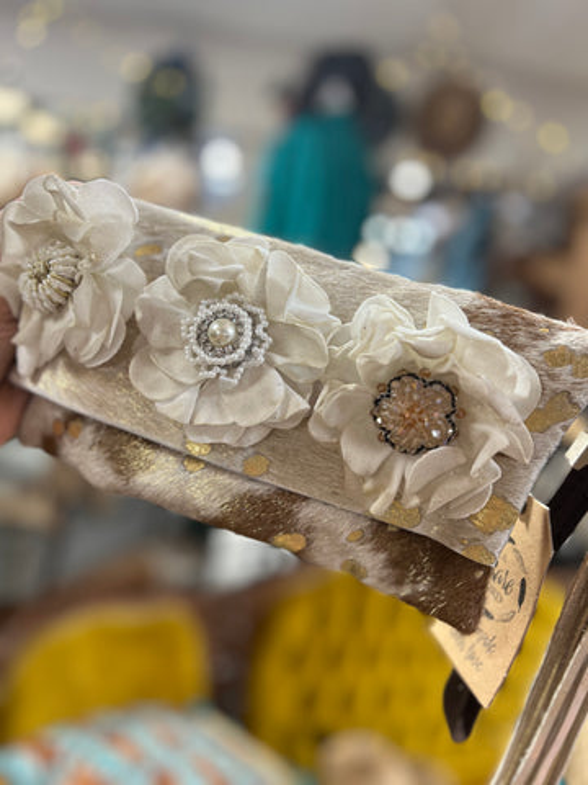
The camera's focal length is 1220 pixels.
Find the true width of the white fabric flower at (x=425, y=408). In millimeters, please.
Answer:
approximately 81 mm
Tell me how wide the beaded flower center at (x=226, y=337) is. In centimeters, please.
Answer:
approximately 3.3 cm
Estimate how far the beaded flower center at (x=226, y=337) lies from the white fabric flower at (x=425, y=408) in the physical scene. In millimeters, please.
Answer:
approximately 82 mm
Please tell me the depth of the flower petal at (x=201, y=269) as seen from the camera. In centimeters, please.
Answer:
approximately 47.8 cm
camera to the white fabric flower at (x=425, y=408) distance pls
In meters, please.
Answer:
approximately 0.459 m
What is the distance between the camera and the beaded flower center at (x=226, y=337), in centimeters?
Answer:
approximately 47.5 cm
